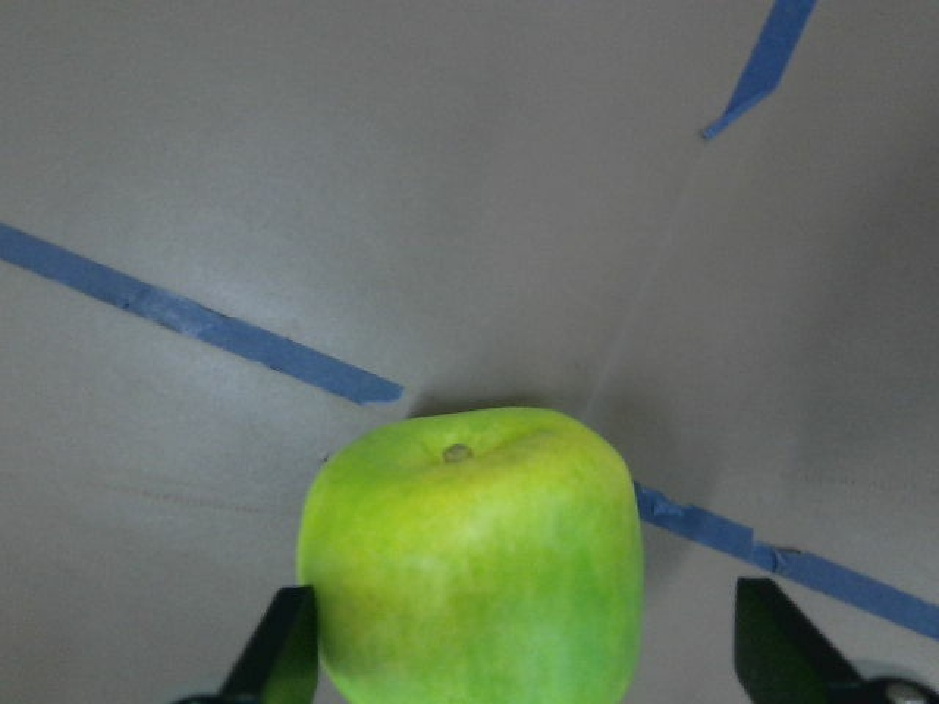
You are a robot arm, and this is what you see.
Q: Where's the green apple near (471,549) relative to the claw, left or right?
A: left
